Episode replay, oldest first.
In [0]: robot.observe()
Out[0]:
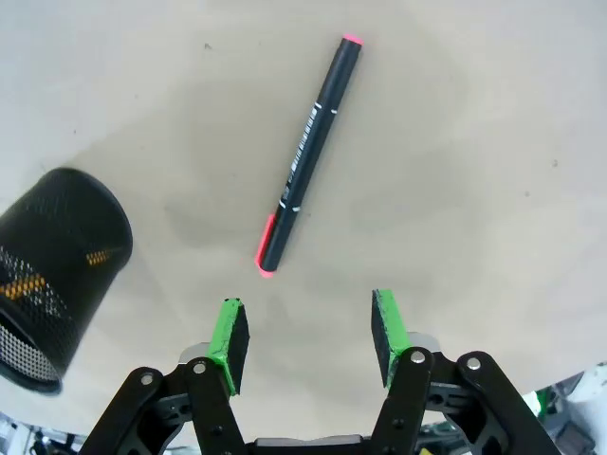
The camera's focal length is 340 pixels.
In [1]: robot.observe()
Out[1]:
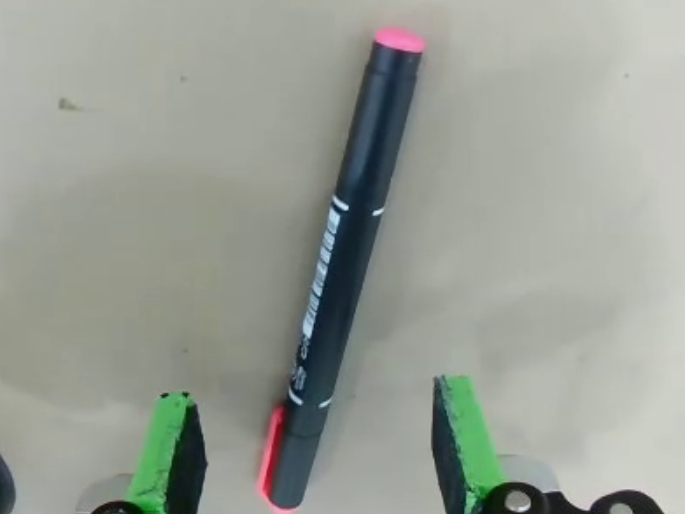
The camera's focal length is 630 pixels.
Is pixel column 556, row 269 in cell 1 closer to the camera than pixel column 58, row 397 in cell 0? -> Yes.
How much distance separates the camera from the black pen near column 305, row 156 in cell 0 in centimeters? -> 15.6 centimeters.
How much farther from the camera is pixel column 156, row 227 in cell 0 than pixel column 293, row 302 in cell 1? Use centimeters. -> 4.4 centimeters.
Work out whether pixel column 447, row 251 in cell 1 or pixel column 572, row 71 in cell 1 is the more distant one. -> Pixel column 447, row 251 in cell 1.
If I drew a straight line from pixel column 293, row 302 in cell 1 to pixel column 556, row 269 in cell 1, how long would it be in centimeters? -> 6.2 centimeters.
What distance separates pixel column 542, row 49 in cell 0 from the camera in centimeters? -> 12.6 centimeters.
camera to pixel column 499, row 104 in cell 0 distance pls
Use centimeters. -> 14.5 centimeters.
